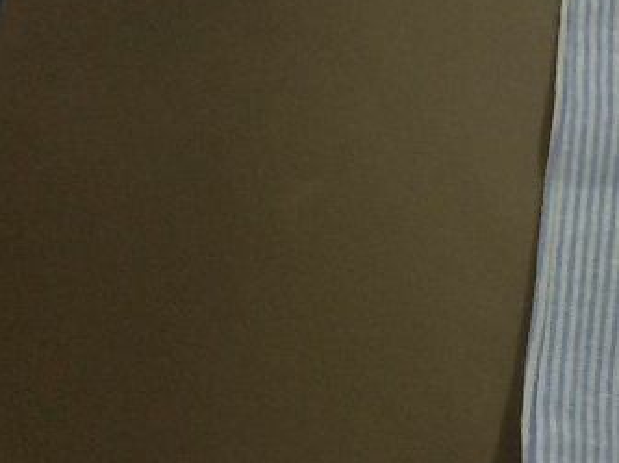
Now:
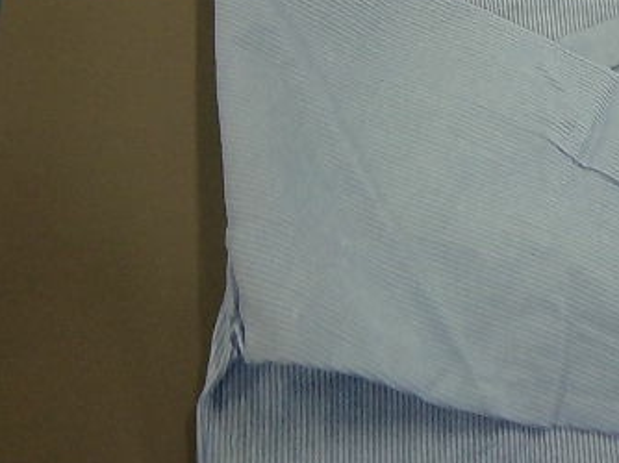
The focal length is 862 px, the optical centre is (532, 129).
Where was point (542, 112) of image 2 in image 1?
out of view
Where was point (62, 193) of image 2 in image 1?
out of view
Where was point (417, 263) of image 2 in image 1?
out of view
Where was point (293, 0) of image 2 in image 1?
out of view
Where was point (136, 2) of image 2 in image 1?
out of view
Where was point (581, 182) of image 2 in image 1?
out of view
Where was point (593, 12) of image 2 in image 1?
out of view
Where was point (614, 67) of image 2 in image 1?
out of view
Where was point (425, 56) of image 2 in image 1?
out of view
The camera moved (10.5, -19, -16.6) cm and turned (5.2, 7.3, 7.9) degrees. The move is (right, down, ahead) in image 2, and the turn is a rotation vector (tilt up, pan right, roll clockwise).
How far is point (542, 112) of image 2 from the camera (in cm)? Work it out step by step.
Same point in image 1: out of view, so can't triangulate
Estimated depth ≈ 43.7 cm
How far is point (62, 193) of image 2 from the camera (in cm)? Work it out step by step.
Same point in image 1: out of view, so can't triangulate
Estimated depth ≈ 37.9 cm
